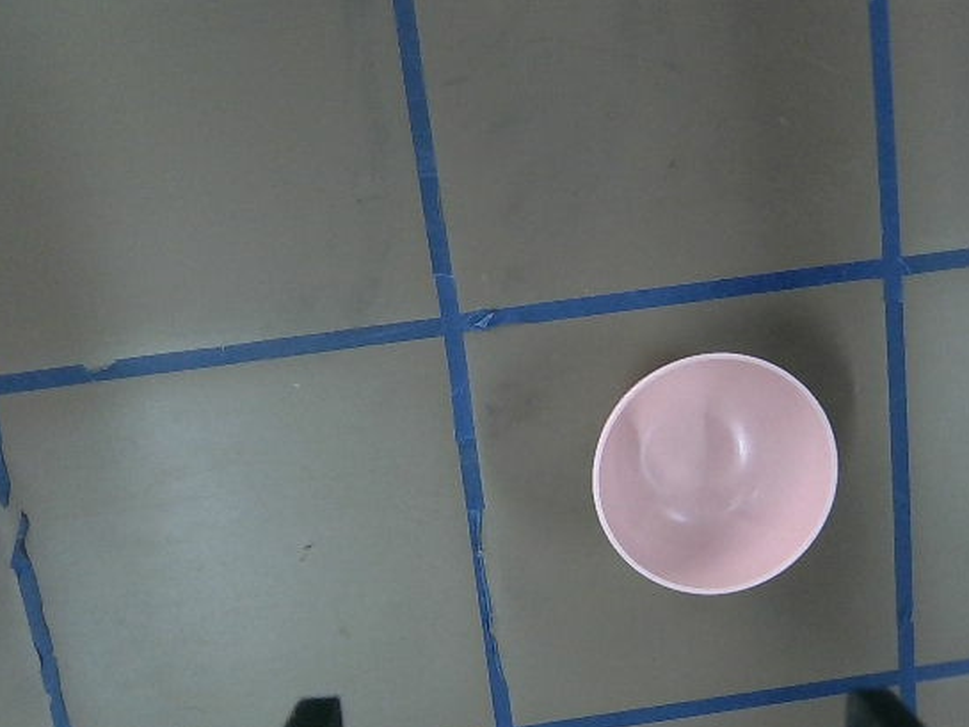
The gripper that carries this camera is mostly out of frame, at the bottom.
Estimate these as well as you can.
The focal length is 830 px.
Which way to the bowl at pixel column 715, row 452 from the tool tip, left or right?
Right

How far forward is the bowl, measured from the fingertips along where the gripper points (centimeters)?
29.0cm

